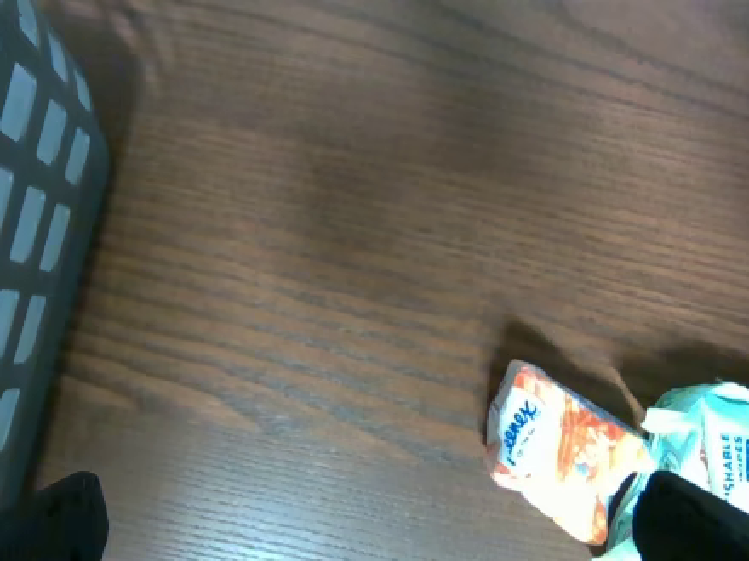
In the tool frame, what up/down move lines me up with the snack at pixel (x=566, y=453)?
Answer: Down by 0.076m.
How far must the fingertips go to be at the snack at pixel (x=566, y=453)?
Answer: 0.148m.
